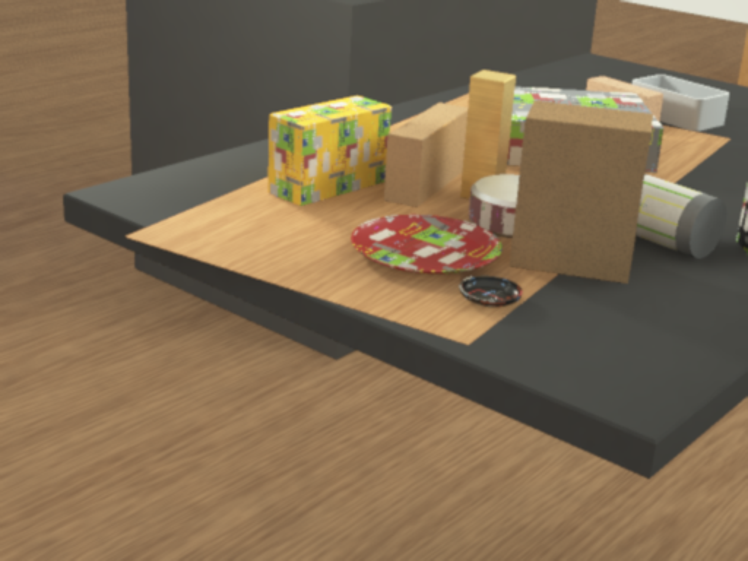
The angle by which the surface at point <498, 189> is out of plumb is 90°.
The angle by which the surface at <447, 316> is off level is 0°.
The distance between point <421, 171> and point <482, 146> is 6.6cm.
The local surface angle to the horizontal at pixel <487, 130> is 90°.
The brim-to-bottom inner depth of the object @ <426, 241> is 0.8cm.
